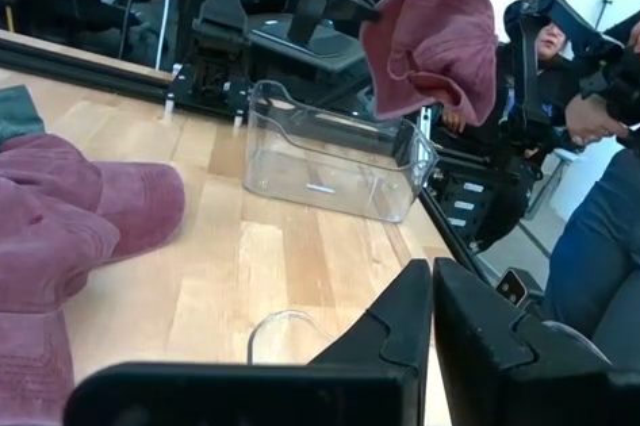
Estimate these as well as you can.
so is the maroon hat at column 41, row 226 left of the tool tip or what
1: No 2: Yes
2
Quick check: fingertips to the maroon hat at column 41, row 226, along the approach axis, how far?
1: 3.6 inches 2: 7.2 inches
2
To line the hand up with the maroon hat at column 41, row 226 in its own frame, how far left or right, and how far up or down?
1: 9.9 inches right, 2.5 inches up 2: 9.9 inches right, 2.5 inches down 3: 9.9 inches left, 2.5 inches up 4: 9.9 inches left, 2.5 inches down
4
